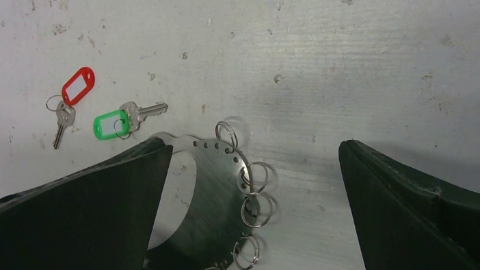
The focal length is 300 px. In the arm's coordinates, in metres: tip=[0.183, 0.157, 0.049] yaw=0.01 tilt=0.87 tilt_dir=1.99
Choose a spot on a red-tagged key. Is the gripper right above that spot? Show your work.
Red-tagged key: pixel (78, 85)
Going straight down, the gripper lands at: (287, 126)
Gap right in the picture ≈ -0.209 m
Gap up in the picture ≈ 0.024 m
Picture right, in the arm's axes = (cos(yaw), sin(yaw)) = (cos(0.01), sin(0.01)) = (1.000, 0.010)
Picture up, in the arm's axes = (-sin(yaw), cos(yaw)) = (-0.010, 1.000)
Move = gap right × picture right + gap up × picture up = -0.209 × (1.000, 0.010) + 0.024 × (-0.010, 1.000) = (-0.209, 0.022) m
Goal = tip + move = (0.183, 0.157) + (-0.209, 0.022) = (-0.026, 0.179) m
Distance to move = √((-0.209)² + 0.022²) = 0.210 m
Lined up (within 0.02 m)? 0.210 ≥ 0.02, so no
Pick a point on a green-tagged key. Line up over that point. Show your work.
Green-tagged key: pixel (111, 126)
Going straight down, the gripper lands at: (287, 126)
Gap right in the picture ≈ -0.165 m
Gap up in the picture ≈ -0.011 m
Picture right, in the arm's axes = (cos(yaw), sin(yaw)) = (cos(0.01), sin(0.01)) = (1.000, 0.010)
Picture up, in the arm's axes = (-sin(yaw), cos(yaw)) = (-0.010, 1.000)
Move = gap right × picture right + gap up × picture up = -0.165 × (1.000, 0.010) + (-0.011) × (-0.010, 1.000) = (-0.165, -0.013) m
Goal = tip + move = (0.183, 0.157) + (-0.165, -0.013) = (0.018, 0.144) m
Distance to move = √((-0.165)² + (-0.013)²) = 0.166 m
Lined up before the move (within 0.02 m)? 0.166 ≥ 0.02, so no
